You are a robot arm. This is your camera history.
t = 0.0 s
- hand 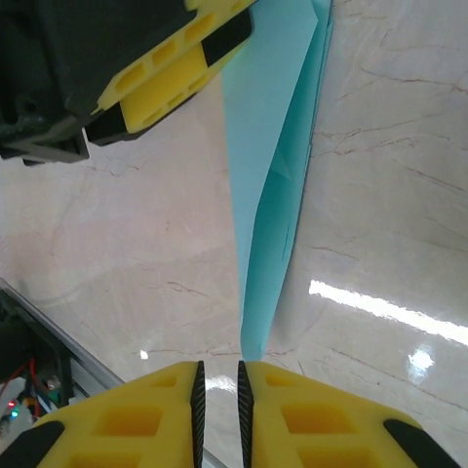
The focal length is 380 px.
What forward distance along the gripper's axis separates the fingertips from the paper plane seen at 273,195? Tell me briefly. Roughly 75 mm.
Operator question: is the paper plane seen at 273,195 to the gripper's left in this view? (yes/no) No.
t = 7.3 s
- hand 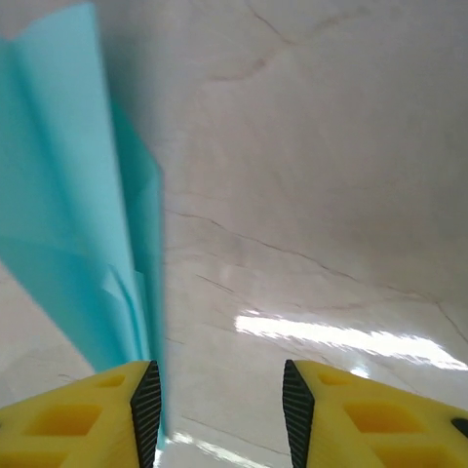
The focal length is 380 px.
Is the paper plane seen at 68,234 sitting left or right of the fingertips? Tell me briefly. Looks like left.
